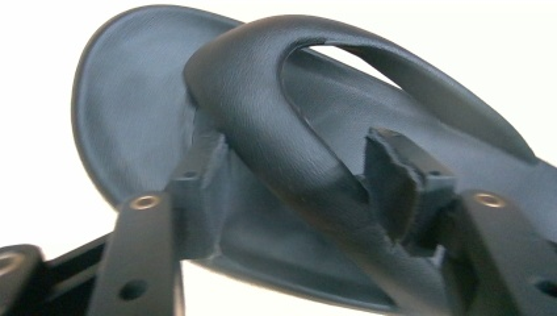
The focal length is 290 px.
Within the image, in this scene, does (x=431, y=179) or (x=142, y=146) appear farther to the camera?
(x=142, y=146)

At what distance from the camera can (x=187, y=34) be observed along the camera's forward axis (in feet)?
0.495

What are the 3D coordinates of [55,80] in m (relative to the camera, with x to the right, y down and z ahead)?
(-0.117, -0.040, 0.149)

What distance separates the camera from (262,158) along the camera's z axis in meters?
0.109

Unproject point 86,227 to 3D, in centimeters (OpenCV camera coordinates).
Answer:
(-9.5, 3.5, 14.0)

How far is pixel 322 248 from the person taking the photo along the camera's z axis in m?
0.149

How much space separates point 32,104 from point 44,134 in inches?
0.67

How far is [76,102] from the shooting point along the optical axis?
0.129m

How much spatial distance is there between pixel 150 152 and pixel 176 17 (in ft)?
0.236

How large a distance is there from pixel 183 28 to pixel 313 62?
7.5 centimetres

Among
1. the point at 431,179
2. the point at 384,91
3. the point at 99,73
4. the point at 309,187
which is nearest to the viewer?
the point at 431,179

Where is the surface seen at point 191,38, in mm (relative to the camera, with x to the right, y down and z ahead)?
(-46, -64, 152)

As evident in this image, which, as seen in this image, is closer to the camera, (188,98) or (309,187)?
(309,187)

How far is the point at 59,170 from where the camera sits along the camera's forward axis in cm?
14.5

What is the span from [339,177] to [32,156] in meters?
0.153

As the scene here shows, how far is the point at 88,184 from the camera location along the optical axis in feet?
0.461

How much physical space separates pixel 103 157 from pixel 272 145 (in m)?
0.083

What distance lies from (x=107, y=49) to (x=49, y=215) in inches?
3.45

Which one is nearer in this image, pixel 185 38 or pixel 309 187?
pixel 309 187

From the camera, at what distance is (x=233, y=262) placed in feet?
0.447

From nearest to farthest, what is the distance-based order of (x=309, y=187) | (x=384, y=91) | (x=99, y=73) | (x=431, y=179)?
(x=431, y=179), (x=309, y=187), (x=99, y=73), (x=384, y=91)

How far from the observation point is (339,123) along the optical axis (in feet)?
0.564

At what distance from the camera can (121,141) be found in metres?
0.136
